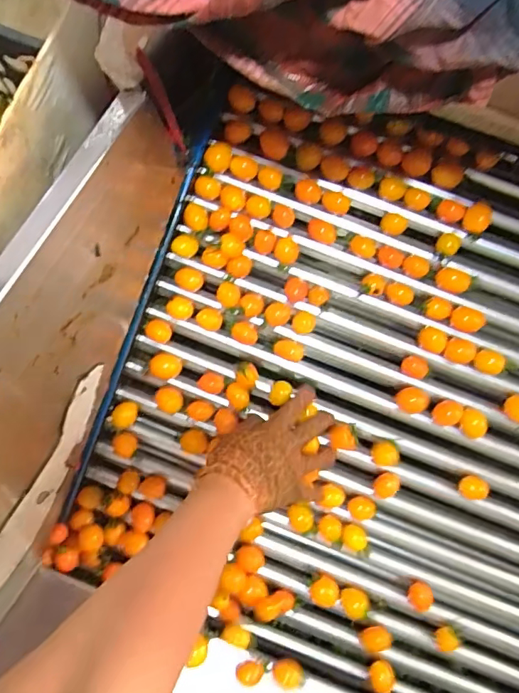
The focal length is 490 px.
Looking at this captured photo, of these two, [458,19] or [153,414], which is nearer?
[458,19]

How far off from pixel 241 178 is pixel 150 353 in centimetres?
20.7

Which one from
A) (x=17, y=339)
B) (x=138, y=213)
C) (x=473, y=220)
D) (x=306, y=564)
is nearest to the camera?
(x=17, y=339)

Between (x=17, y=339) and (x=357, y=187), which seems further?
(x=357, y=187)

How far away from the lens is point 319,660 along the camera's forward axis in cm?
53.6

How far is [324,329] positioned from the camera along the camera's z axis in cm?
51.3

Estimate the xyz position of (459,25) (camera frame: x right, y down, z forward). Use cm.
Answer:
(10.6, -17.0, 26.0)

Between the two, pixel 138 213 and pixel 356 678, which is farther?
pixel 356 678

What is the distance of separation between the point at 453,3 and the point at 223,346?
13.98 inches

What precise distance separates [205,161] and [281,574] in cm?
44.6

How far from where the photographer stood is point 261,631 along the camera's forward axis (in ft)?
1.781

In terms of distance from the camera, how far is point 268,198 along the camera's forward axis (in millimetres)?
509

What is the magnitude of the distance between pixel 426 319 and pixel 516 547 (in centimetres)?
26.0

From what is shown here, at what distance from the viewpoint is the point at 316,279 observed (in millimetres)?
512

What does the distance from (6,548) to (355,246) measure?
0.439 m

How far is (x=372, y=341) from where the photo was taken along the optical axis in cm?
51.2

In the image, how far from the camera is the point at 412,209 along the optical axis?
0.494 m

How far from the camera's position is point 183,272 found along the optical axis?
516mm

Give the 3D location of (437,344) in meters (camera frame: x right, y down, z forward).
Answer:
(0.181, -0.003, 0.499)

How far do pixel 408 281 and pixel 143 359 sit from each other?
0.291 m

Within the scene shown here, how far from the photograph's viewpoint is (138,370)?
1.753 feet

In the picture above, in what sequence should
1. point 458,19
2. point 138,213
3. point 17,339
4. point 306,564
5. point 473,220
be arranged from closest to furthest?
1. point 458,19
2. point 17,339
3. point 138,213
4. point 473,220
5. point 306,564

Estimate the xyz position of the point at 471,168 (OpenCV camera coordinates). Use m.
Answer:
(0.209, -0.175, 0.485)
